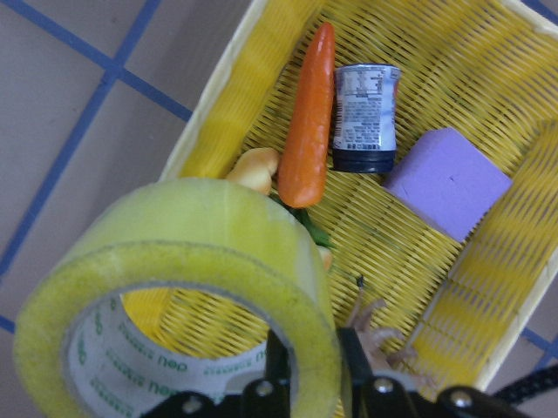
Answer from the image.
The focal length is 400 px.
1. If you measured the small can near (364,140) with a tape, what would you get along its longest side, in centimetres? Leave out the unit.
7.7
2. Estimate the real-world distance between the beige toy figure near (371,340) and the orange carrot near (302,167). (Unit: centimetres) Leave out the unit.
16.4
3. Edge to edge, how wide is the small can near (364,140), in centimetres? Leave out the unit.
4.3
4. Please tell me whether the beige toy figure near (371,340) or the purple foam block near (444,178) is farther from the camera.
beige toy figure
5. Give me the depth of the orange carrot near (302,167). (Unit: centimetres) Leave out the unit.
30.3
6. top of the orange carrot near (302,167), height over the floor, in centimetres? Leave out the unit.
4.1
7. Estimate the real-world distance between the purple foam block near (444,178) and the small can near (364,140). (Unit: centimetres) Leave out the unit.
6.3
